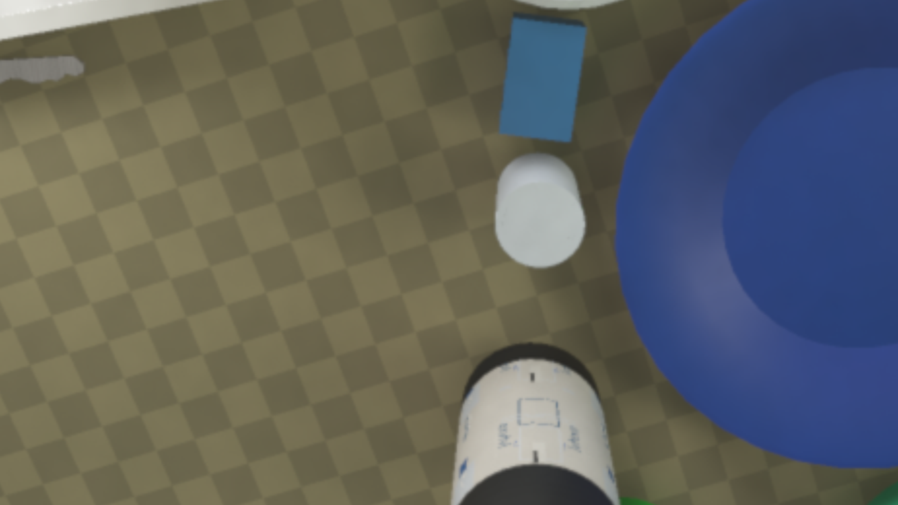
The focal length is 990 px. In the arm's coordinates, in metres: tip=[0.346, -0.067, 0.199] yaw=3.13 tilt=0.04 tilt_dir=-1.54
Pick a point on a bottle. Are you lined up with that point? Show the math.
Bottle: pixel (533, 488)
Where the gripper would land: (480, 122)
Offset right in the picture ≈ 0.019 m
Offset up in the picture ≈ -0.084 m
Picture right, in the arm's axes = (cos(yaw), sin(yaw)) = (cos(3.13), sin(3.13)) = (-1.000, 0.012)
Picture up, in the arm's axes = (-sin(yaw), cos(yaw)) = (-0.012, -1.000)
Move = offset right × picture right + offset up × picture up = 0.019 × (-1.000, 0.012) + (-0.084) × (-0.012, -1.000) = (-0.018, 0.084) m
Goal = tip + move = (0.346, -0.067) + (-0.018, 0.084) = (0.328, 0.017) m
Length of the move = √((-0.018)² + 0.084²) = 0.086 m
Lined up (within 0.02 m)? 0.086 ≥ 0.02, so no
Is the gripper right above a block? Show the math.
Block: pixel (543, 76)
Where the gripper would land: (480, 122)
Offset right in the picture ≈ 0.022 m
Offset up in the picture ≈ 0.020 m
Picture right, in the arm's axes = (cos(yaw), sin(yaw)) = (cos(3.13), sin(3.13)) = (-1.000, 0.012)
Picture up, in the arm's axes = (-sin(yaw), cos(yaw)) = (-0.012, -1.000)
Move = offset right × picture right + offset up × picture up = 0.022 × (-1.000, 0.012) + 0.020 × (-0.012, -1.000) = (-0.022, -0.020) m
Goal = tip + move = (0.346, -0.067) + (-0.022, -0.020) = (0.324, -0.087) m
Length of the move = √((-0.022)² + (-0.020)²) = 0.030 m
Lined up (within 0.02 m)? 0.030 ≥ 0.02, so no
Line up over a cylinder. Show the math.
Cylinder: pixel (539, 210)
Where the gripper would land: (480, 122)
Offset right in the picture ≈ 0.020 m
Offset up in the picture ≈ -0.020 m
Picture right, in the arm's axes = (cos(yaw), sin(yaw)) = (cos(3.13), sin(3.13)) = (-1.000, 0.012)
Picture up, in the arm's axes = (-sin(yaw), cos(yaw)) = (-0.012, -1.000)
Move = offset right × picture right + offset up × picture up = 0.020 × (-1.000, 0.012) + (-0.020) × (-0.012, -1.000) = (-0.020, 0.020) m
Goal = tip + move = (0.346, -0.067) + (-0.020, 0.020) = (0.326, -0.047) m
Length of the move = √((-0.020)² + 0.020²) = 0.028 m
Already lined up (within 0.02 m)? 0.028 ≥ 0.02, so no
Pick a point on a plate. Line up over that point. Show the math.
Plate: pixel (887, 210)
Where the gripper would land: (480, 122)
Offset right in the picture ≈ 0.146 m
Offset up in the picture ≈ -0.029 m
Picture right, in the arm's axes = (cos(yaw), sin(yaw)) = (cos(3.13), sin(3.13)) = (-1.000, 0.012)
Picture up, in the arm's axes = (-sin(yaw), cos(yaw)) = (-0.012, -1.000)
Move = offset right × picture right + offset up × picture up = 0.146 × (-1.000, 0.012) + (-0.029) × (-0.012, -1.000) = (-0.146, 0.031) m
Goal = tip + move = (0.346, -0.067) + (-0.146, 0.031) = (0.200, -0.036) m
Length of the move = √((-0.146)² + 0.031²) = 0.149 m
Already lined up (within 0.02 m)? 0.149 ≥ 0.02, so no
